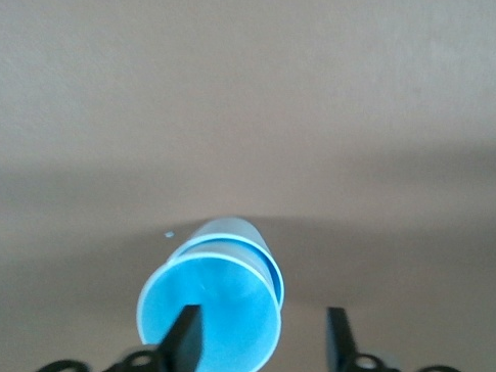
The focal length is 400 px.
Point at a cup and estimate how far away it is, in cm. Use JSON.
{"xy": [213, 319], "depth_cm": 27.1}
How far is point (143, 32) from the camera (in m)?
0.287
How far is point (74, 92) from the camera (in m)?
0.291
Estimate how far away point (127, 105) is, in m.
0.296
